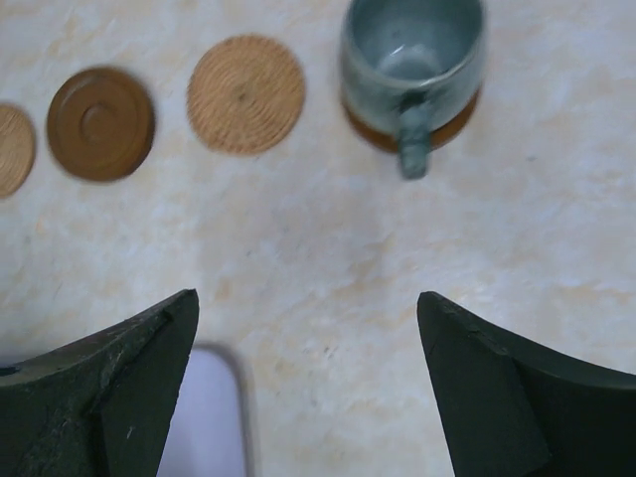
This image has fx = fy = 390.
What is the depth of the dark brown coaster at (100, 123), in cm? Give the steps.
True span ~ 10.6 cm
Edge pixels: (100, 68), (100, 181)
Span in pixels = 181 - 68 = 113 px
Depth = focal length * true span / span in pixels = 390 * 10.6 / 113 = 36.6 cm
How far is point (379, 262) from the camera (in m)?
0.31
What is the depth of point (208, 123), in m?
0.34
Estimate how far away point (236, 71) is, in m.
0.34
